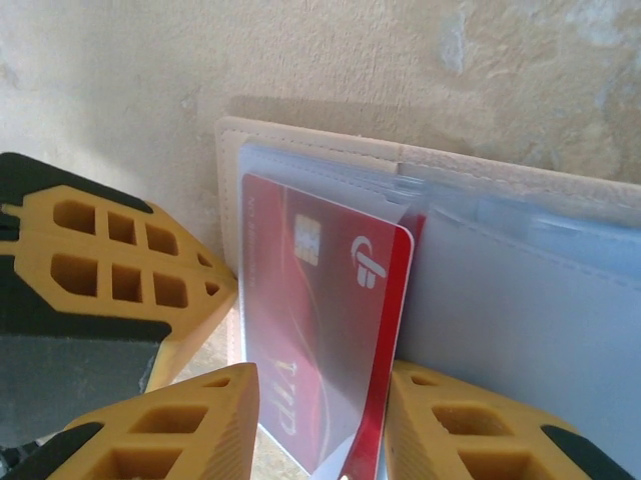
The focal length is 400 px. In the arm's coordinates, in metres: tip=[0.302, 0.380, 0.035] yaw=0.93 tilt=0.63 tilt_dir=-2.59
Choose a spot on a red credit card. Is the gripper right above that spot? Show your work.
Red credit card: pixel (326, 267)
Going straight down, the gripper lands at: (328, 373)
Error right in the image ≈ 0.000 m
Error up in the image ≈ 0.027 m
Image right, in the arm's axes = (cos(yaw), sin(yaw)) = (cos(0.93), sin(0.93)) = (0.598, 0.802)
Image up, in the arm's axes = (-sin(yaw), cos(yaw)) = (-0.802, 0.598)
Move = error right × image right + error up × image up = 0.000 × (0.598, 0.802) + 0.027 × (-0.802, 0.598) = (-0.022, 0.016) m
Goal = tip + move = (0.302, 0.380) + (-0.022, 0.016) = (0.280, 0.396) m
Distance to move = √((-0.022)² + 0.016²) = 0.027 m
Lined up (within 0.02 m)? 0.027 ≥ 0.02, so no
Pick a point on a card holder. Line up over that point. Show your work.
Card holder: pixel (535, 325)
Going straight down, the gripper lands at: (328, 373)
Error right in the image ≈ 0.042 m
Error up in the image ≈ 0.019 m
Image right, in the arm's axes = (cos(yaw), sin(yaw)) = (cos(0.93), sin(0.93)) = (0.598, 0.802)
Image up, in the arm's axes = (-sin(yaw), cos(yaw)) = (-0.802, 0.598)
Move = error right × image right + error up × image up = 0.042 × (0.598, 0.802) + 0.019 × (-0.802, 0.598) = (0.010, 0.045) m
Goal = tip + move = (0.302, 0.380) + (0.010, 0.045) = (0.312, 0.425) m
Distance to move = √(0.010² + 0.045²) = 0.046 m
Lined up already (within 0.02 m)? 0.046 ≥ 0.02, so no
